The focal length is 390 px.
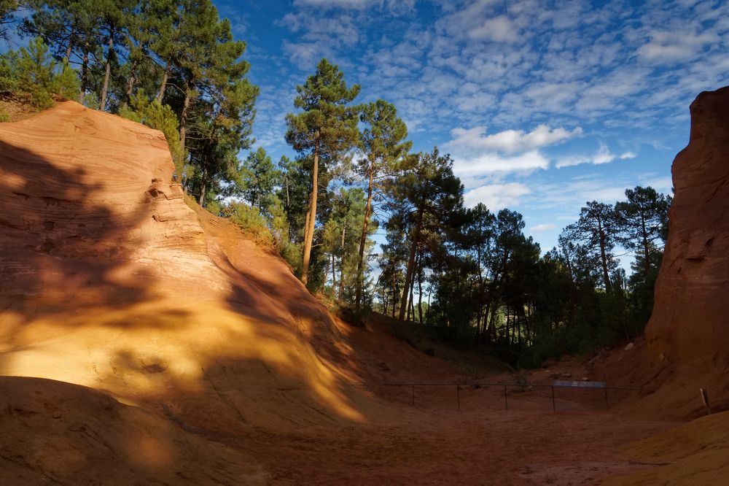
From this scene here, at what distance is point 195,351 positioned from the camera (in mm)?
10211

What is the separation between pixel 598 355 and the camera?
20.5 metres

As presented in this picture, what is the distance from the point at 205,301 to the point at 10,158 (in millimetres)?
7709

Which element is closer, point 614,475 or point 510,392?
point 614,475

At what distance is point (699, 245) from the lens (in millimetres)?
13164

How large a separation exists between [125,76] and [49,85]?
17269 millimetres

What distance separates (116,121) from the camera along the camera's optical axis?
55.0ft

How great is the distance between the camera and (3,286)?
33.7 ft

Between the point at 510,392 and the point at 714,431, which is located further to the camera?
the point at 510,392

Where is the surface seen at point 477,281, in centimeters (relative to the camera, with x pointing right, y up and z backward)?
(1329, -449, -4544)

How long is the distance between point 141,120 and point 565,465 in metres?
24.0

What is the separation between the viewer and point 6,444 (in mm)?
3963

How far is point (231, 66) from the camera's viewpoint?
93.0ft

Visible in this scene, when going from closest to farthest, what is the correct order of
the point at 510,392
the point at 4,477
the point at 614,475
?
1. the point at 4,477
2. the point at 614,475
3. the point at 510,392

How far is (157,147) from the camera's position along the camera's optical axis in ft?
55.5

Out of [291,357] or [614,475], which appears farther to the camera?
[291,357]

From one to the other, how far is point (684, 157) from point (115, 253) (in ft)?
68.6

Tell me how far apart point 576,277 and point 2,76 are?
4332 centimetres

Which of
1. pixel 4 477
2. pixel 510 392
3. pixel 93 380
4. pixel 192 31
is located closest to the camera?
pixel 4 477

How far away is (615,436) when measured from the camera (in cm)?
946

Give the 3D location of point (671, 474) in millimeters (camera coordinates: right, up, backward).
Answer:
(3754, -2834, -4746)

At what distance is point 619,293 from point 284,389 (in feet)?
67.5

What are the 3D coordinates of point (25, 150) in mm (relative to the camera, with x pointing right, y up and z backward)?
(-11416, 3102, -13039)
